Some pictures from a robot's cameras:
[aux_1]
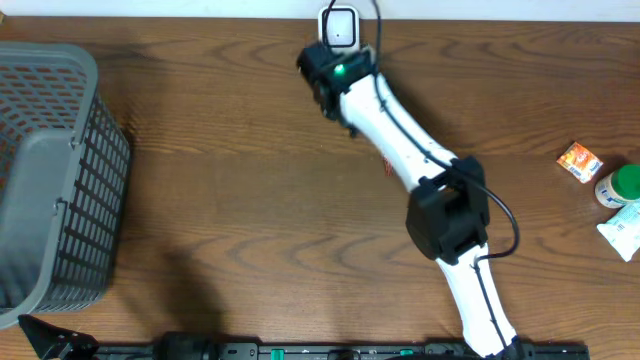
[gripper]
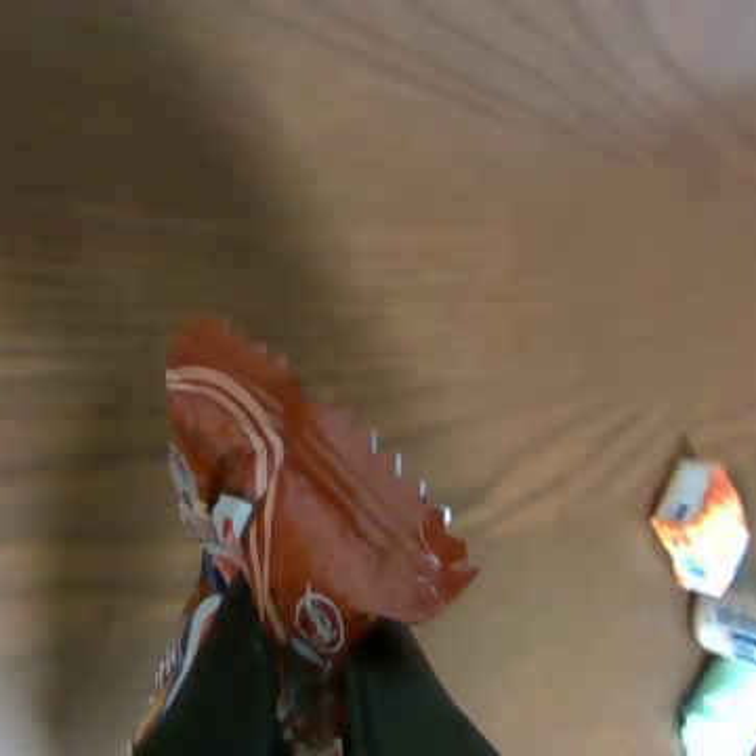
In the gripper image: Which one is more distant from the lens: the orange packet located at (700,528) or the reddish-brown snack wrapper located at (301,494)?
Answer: Of the two, the orange packet located at (700,528) and the reddish-brown snack wrapper located at (301,494), the farther is the orange packet.
